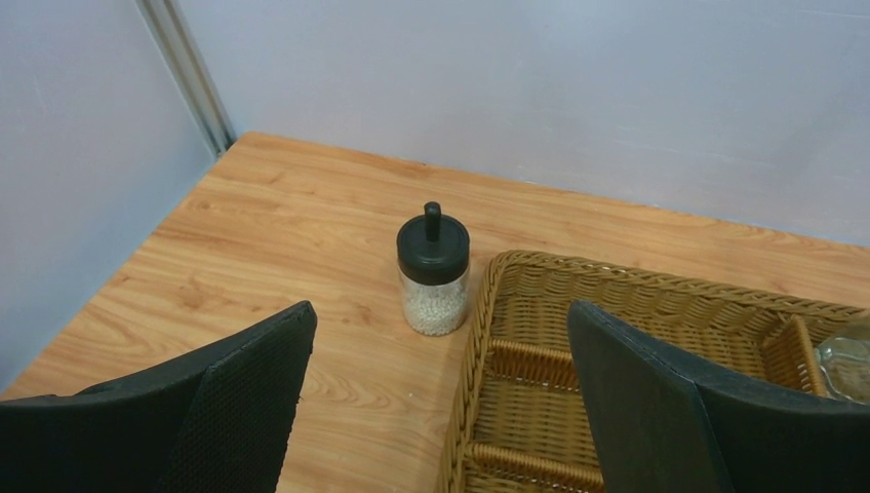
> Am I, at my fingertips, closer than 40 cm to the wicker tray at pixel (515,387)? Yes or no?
yes
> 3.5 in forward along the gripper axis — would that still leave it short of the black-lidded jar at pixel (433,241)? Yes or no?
yes
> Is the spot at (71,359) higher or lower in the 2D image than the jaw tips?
lower
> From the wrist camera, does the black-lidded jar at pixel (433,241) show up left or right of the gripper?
left
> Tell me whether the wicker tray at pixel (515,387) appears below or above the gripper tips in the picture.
below
